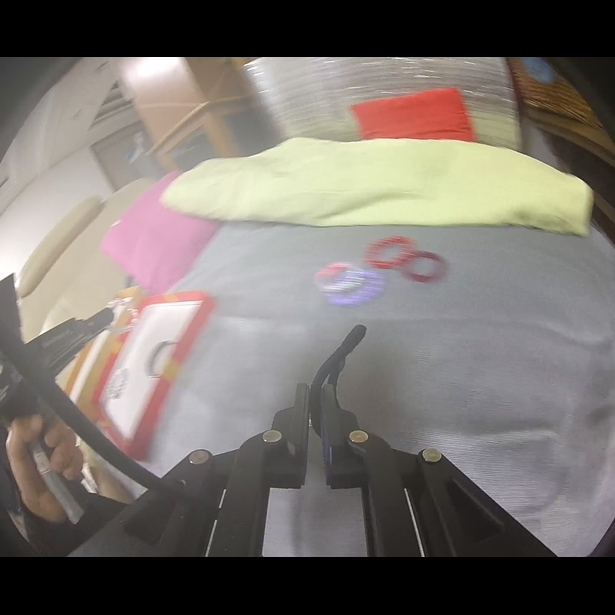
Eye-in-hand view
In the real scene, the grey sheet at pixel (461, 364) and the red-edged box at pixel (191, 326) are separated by 315mm, point to point.
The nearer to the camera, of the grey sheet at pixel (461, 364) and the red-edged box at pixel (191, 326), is the grey sheet.
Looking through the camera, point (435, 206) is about 279mm away.
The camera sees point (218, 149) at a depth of 661mm.
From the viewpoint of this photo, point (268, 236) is 419mm away.
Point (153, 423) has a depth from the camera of 224mm.
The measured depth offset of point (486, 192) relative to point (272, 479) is 169mm.
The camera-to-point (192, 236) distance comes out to 466mm.
